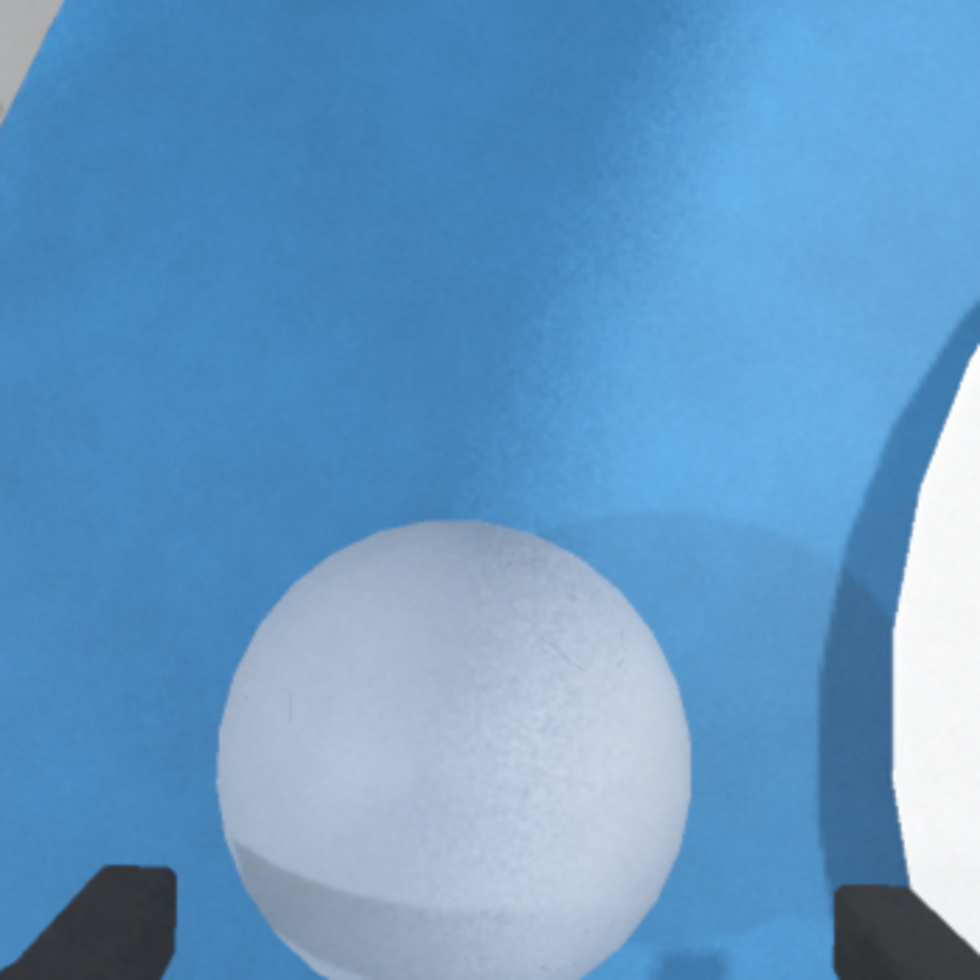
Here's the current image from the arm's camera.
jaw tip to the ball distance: 0.021 m.
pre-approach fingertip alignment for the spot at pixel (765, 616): 0.046 m to the right, 0.026 m up.
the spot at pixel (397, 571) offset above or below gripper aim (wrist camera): 0.041 m up.
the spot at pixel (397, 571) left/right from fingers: 0.014 m to the left.
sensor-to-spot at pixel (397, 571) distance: 0.177 m.
